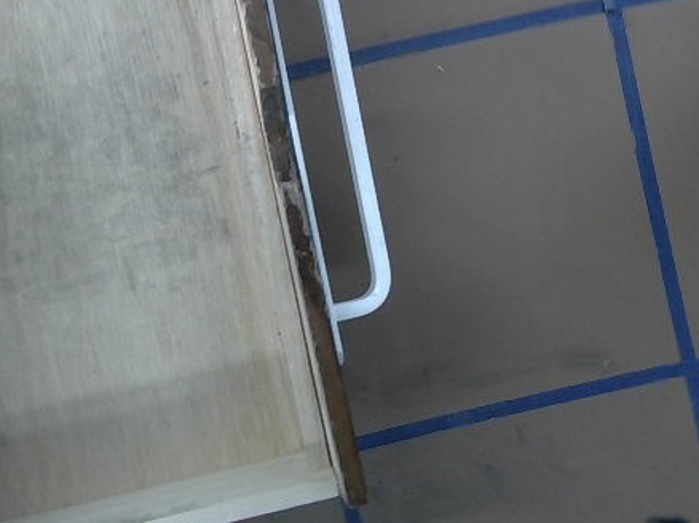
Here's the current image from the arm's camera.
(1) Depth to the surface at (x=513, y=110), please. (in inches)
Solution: About 18.5 in.
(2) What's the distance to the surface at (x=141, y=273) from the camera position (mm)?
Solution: Around 362 mm.
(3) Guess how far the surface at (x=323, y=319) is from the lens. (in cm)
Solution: It's about 31.0 cm away.
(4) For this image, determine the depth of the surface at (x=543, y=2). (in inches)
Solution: About 18.4 in.
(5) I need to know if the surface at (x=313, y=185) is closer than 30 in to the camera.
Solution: yes
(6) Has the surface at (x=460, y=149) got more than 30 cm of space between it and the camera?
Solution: yes
